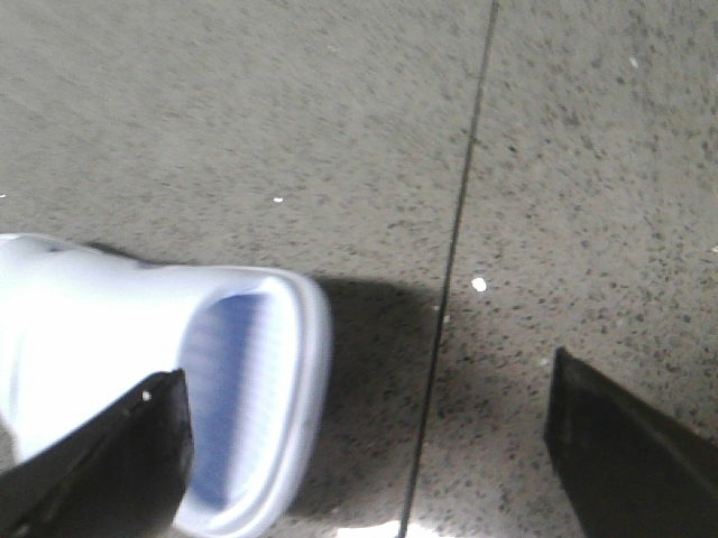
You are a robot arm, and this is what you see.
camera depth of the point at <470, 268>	0.235 m
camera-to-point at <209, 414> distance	0.180 m
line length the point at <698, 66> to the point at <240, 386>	0.211 m
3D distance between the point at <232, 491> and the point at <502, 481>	0.096 m
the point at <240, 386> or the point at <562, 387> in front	the point at <562, 387>
